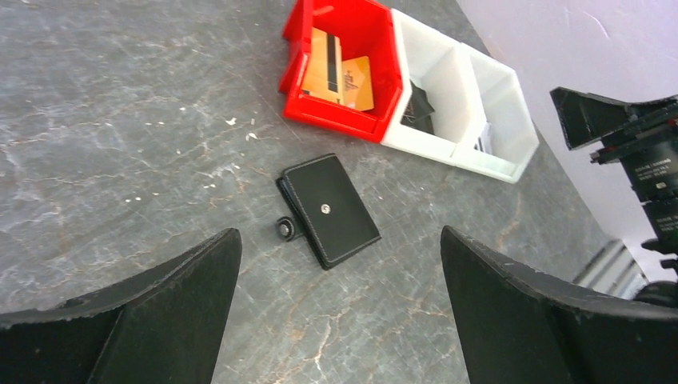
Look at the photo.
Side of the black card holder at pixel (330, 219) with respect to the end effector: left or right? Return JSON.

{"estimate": "left"}

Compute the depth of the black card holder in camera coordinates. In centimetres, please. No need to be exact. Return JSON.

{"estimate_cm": 34}

